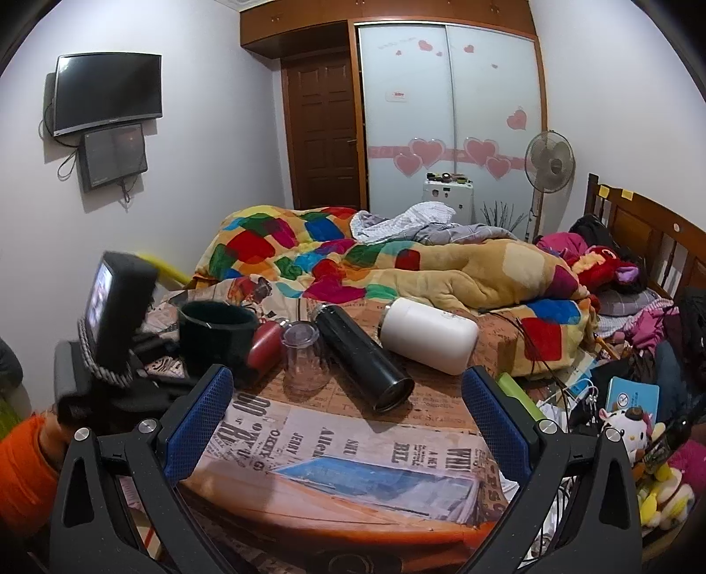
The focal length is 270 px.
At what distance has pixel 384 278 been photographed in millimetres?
784

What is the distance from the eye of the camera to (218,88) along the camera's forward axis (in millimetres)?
1524

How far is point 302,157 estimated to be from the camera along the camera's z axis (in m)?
2.663

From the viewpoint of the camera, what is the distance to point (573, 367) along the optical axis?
504mm

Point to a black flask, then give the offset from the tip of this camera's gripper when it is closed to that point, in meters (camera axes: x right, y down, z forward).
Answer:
(360, 356), offset (0.020, 0.046, 0.218)

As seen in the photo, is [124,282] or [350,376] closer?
[124,282]

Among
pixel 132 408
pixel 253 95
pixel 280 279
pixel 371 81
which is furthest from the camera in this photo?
pixel 253 95

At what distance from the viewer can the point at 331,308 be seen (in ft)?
1.432

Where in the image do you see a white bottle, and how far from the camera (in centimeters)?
(428,336), 35.1 centimeters

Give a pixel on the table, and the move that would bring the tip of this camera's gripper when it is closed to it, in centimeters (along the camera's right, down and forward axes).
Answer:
[353,446], offset (1.0, 15.1, 16.6)

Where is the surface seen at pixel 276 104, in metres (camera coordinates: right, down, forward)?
(-0.741, -2.036, 2.394)

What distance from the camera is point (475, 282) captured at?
66.8 centimetres

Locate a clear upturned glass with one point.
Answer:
(302, 353)

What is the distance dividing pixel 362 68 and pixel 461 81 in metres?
0.770

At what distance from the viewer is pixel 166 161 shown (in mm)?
1261

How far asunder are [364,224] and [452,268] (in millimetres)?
502

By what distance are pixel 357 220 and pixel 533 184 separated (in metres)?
1.237

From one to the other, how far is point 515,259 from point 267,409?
66.8 centimetres

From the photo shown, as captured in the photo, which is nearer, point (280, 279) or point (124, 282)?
point (124, 282)

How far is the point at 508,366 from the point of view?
500mm

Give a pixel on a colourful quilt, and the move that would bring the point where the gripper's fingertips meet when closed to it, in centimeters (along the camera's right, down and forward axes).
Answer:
(353, 261), offset (3.0, -13.9, 77.1)

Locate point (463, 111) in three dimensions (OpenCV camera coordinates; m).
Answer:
(0.907, -1.373, 1.594)
